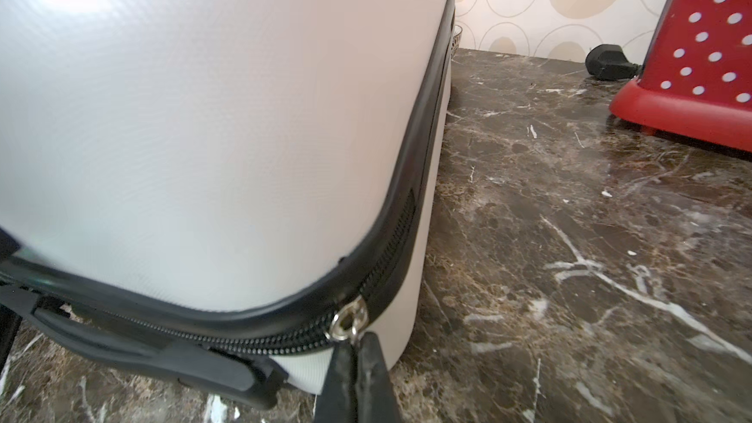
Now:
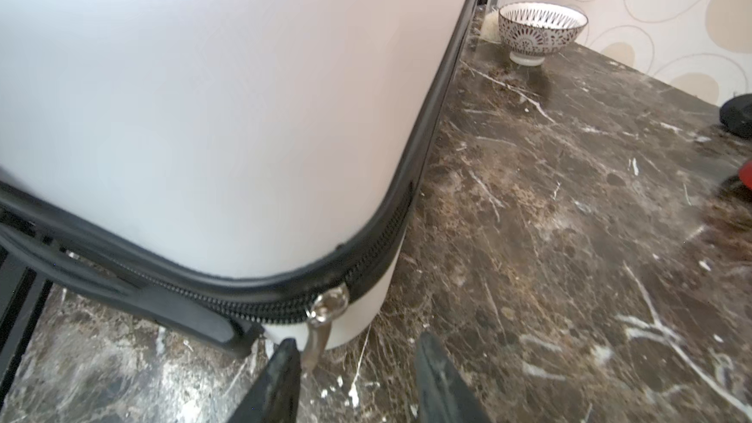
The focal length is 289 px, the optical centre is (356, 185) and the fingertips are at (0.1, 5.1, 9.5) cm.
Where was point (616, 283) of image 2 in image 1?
[538, 237]
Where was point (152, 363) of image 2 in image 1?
out of view
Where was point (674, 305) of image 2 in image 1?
[590, 237]
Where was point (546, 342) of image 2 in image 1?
[488, 315]
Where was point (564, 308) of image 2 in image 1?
[498, 277]
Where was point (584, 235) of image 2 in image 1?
[502, 204]
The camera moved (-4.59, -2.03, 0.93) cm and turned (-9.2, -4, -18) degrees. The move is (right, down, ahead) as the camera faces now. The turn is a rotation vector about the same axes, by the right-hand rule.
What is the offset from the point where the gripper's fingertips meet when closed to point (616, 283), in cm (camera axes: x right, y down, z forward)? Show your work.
In image 1: (538, 237)
Lens distortion: small
With the camera's turn undone = (538, 237) rotated by (9.2, 4, 18) degrees = (542, 249)
Disparity in x = 542 − 616 = -74 px
Pixels from centre = 542 − 356 = 186 px
Depth = (focal length × move right − pixels from centre × move ahead) ÷ disparity = (289 × (-4.59) − 186 × 0.93) ÷ (-74) = (-1326.51 − 172.98) ÷ (-74) = -1499.49 ÷ (-74) = 20.3 cm
Right of the camera ≈ 18.3 cm
Down from the camera ≈ 6.5 cm
Offset = (right, down, depth) − fingertips = (18.3, 6.5, 20.3) − (0.1, 5.1, 9.5) = (18.2, 1.4, 10.8) cm
If I closed now, would that point be between the fingertips? no
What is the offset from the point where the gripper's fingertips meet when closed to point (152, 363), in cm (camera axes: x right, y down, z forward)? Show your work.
In image 1: out of view, so can't triangulate
Depth by eye ≈ 18.0 cm
Right of the camera ≈ -12.7 cm
Down from the camera ≈ 10.4 cm
Offset = (right, down, depth) − fingertips = (-12.7, 10.4, 18.0) − (0.1, 5.1, 9.5) = (-12.8, 5.3, 8.5) cm
If I closed now, would that point be between the fingertips? no
